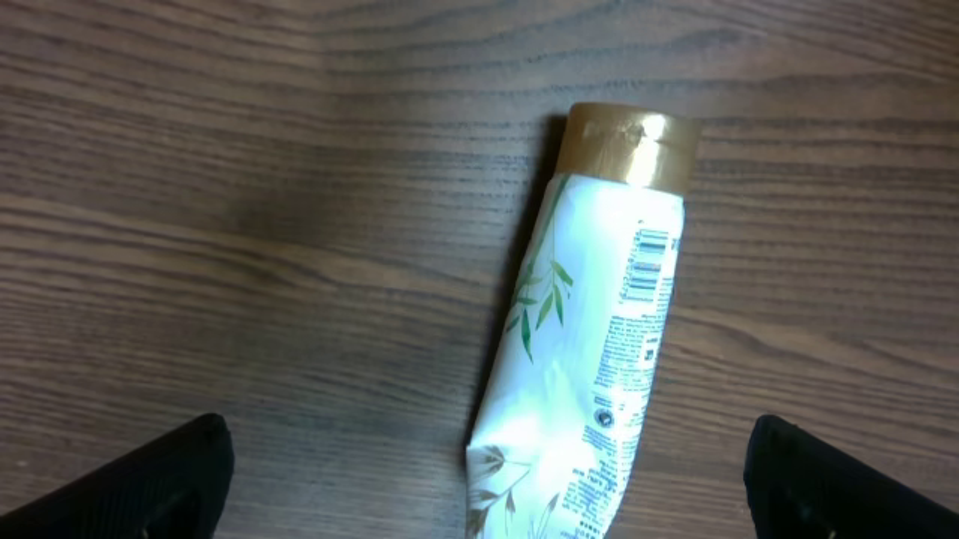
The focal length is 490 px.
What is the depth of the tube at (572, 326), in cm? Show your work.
Actual span: about 5.7 cm
Opposite edges: (510, 309), (657, 351)
Span in pixels = sqrt((657 - 510)^2 + (351 - 309)^2) = 153 px
Distance = focal length * actual span / span in pixels = 490 * 5.7 / 153 = 18.3 cm
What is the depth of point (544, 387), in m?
0.188
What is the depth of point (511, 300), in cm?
21.4
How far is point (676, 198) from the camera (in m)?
0.171
